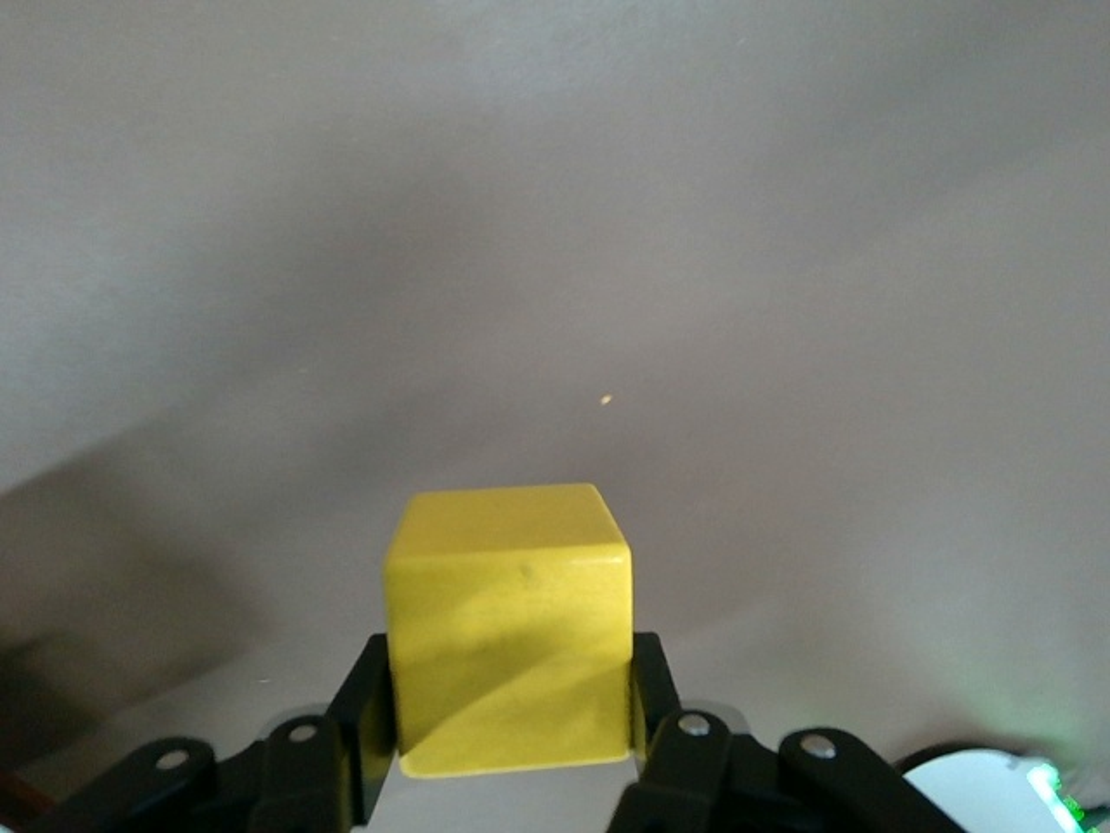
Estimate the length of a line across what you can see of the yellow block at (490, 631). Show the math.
Actual size ≈ 4.8 cm
Edges: (387, 638), (631, 623)
Size in pixels = √((631 - 387)² + (638 - 623)²) = 244 px
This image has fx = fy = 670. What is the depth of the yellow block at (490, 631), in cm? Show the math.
Depth = focal length × actual size / size in pixels = 670 × 4.8 / 244 = 13.2 cm
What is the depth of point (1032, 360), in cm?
41.3
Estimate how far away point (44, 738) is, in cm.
47.9
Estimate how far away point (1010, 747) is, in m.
0.592
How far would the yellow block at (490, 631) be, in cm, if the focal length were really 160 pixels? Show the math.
Depth = focal length × actual size / size in pixels = 160 × 4.8 / 244 = 3.1 cm
